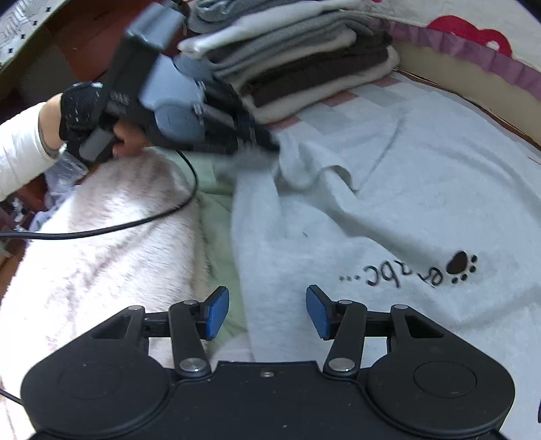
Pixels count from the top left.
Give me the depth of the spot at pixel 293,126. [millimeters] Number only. 423
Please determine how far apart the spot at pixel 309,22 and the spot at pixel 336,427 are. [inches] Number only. 18.2
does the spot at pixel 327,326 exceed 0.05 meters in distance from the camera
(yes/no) Yes.
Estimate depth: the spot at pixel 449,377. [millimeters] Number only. 42
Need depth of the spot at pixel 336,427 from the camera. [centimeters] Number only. 3.7
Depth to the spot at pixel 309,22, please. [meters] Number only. 0.300
